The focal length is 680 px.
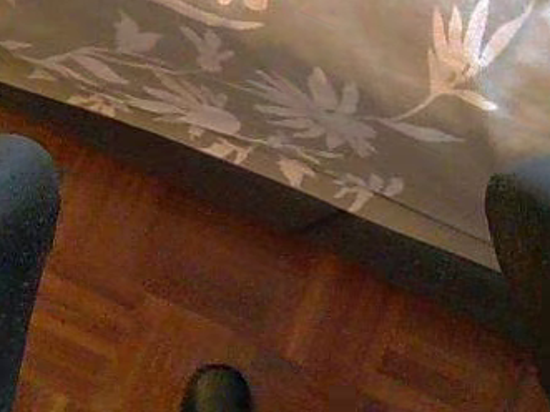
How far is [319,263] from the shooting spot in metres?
0.732

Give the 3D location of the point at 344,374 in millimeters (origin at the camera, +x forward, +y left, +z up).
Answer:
(725, -70, -174)

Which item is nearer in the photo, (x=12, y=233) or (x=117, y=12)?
(x=12, y=233)

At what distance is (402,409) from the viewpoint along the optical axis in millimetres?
730

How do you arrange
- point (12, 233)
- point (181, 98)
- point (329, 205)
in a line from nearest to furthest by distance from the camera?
1. point (12, 233)
2. point (181, 98)
3. point (329, 205)

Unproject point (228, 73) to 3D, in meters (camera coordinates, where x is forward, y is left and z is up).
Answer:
(0.369, 0.027, 0.074)

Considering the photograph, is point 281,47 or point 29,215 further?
point 281,47

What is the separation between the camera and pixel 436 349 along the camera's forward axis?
0.741 m

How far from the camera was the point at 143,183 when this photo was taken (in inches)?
27.97

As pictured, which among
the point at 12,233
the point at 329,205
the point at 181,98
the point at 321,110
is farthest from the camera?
the point at 329,205

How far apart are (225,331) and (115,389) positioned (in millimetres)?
124

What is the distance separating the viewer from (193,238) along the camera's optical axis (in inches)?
28.08

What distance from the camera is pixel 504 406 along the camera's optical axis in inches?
29.26

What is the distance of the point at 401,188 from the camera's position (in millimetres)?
420

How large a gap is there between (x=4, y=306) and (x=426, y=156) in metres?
0.311

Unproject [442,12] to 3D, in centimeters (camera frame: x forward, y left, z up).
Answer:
(31.5, -7.8, 9.1)

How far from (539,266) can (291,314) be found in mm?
637

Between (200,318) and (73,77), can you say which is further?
(200,318)

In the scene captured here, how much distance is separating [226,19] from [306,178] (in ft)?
0.580

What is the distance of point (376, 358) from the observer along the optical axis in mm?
732

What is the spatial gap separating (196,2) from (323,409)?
0.512 meters

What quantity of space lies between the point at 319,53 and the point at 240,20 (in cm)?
4.2

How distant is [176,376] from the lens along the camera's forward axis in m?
0.697
